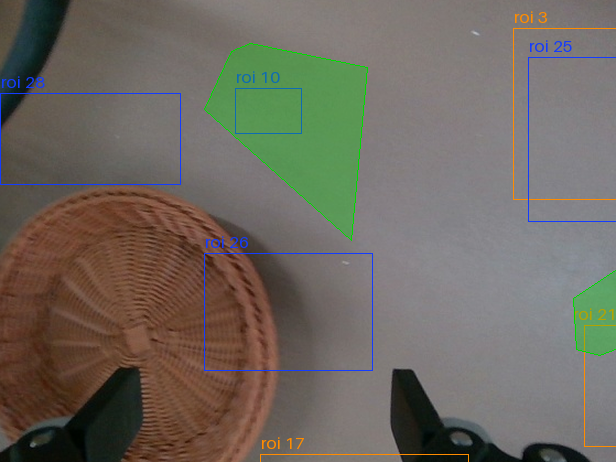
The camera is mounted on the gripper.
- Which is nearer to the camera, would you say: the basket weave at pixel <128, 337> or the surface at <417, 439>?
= surface at <417, 439>
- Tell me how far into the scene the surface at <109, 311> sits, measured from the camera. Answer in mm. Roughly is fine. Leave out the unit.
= 419
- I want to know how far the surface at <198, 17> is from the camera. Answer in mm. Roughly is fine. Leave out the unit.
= 423
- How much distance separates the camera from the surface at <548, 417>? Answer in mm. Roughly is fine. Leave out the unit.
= 371
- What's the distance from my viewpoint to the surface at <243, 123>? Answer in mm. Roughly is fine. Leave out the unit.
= 416
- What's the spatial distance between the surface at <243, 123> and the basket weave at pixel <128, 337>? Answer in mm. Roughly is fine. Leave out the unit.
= 237
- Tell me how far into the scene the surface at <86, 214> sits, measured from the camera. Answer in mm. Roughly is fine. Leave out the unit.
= 393
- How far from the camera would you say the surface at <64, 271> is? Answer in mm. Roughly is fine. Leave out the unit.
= 430
